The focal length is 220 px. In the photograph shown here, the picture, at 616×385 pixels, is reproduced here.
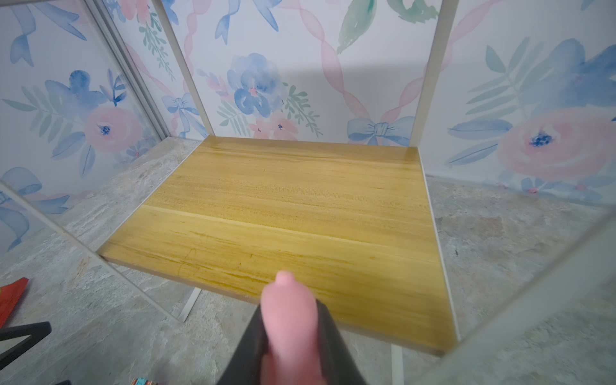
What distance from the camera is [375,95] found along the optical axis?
42.4cm

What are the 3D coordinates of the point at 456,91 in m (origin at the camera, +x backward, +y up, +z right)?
(-0.370, 0.160, 0.283)

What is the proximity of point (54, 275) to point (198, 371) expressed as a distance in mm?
344

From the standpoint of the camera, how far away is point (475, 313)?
0.902 feet

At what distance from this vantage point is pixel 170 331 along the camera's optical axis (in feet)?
0.989

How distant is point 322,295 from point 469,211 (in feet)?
1.228

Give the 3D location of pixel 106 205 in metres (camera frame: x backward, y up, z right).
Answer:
(-0.509, -0.031, -0.434)

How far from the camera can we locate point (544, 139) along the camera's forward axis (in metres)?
0.360

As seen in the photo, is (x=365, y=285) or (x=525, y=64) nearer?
(x=365, y=285)

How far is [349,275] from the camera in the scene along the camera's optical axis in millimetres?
156

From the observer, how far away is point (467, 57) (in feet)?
1.111

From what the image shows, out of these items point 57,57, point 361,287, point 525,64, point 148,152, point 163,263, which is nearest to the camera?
point 361,287

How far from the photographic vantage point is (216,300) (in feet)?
1.066

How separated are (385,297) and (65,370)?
413 mm

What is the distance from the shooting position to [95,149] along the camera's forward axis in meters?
0.596

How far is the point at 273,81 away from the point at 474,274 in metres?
0.493

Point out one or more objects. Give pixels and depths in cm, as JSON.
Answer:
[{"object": "white frame uprights", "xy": [430, 83], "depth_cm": 21.0}]

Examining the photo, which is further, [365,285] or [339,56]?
[339,56]
